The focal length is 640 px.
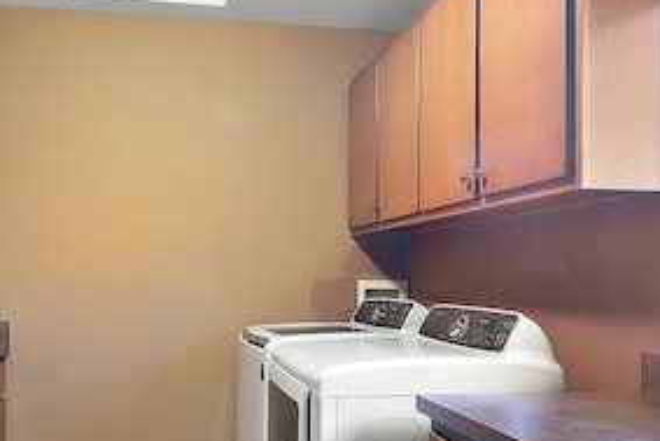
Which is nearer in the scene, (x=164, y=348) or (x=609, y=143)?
(x=609, y=143)

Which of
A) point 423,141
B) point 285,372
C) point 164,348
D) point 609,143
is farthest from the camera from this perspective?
point 164,348

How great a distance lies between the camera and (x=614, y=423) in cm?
122

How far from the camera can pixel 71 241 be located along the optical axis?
9.00 feet

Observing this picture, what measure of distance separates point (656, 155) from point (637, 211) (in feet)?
0.77

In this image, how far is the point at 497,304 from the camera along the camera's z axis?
235 centimetres

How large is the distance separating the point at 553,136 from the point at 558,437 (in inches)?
27.8

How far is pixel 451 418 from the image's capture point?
4.17ft

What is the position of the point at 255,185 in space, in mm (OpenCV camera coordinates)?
(-364, -153, 2990)

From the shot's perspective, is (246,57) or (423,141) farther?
(246,57)

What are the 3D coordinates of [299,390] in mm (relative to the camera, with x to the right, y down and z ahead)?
(-89, 468, 1701)

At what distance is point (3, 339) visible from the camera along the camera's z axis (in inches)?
102

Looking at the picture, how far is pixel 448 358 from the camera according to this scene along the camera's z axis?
1.68 meters

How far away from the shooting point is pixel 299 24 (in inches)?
122

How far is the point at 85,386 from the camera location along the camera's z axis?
2690mm

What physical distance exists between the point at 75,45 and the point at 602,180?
2.30m

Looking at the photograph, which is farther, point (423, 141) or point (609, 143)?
point (423, 141)

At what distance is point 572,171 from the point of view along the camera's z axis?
4.79 feet

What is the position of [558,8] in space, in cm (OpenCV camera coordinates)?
(49, -46, 153)

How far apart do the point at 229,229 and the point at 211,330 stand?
1.55 ft

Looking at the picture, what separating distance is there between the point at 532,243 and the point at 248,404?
47.2 inches

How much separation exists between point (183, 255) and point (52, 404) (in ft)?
2.89

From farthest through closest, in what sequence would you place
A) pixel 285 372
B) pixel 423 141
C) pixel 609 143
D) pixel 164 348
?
1. pixel 164 348
2. pixel 423 141
3. pixel 285 372
4. pixel 609 143
